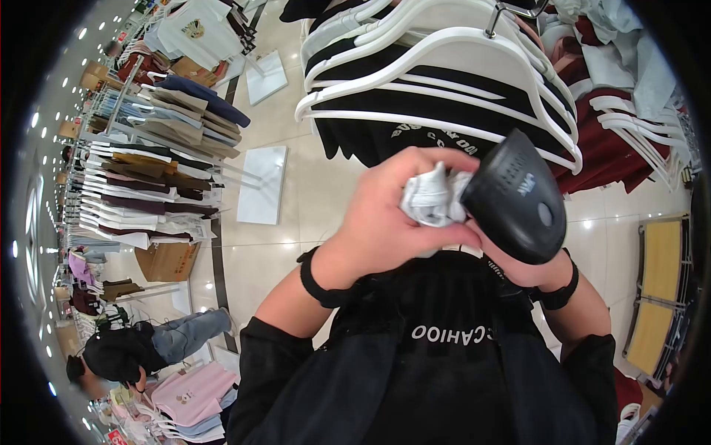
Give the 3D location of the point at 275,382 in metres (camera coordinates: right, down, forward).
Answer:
(-0.096, 0.172, 0.199)

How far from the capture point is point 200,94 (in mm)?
660

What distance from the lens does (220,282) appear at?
5.190ft

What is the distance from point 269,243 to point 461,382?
151.5 cm

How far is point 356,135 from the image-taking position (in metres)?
0.428

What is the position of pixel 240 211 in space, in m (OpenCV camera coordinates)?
(-0.903, -0.124, 1.531)

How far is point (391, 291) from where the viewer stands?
313 mm

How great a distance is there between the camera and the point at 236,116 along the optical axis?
3.212 ft

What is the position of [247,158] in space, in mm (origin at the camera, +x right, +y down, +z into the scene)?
(-871, -535, 1531)

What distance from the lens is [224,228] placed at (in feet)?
5.167

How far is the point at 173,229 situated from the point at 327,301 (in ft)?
2.775

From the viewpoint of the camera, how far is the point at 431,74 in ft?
0.691

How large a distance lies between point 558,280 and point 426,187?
0.187m

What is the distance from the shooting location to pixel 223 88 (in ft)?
5.567

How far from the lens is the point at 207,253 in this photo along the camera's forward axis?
162.6 centimetres
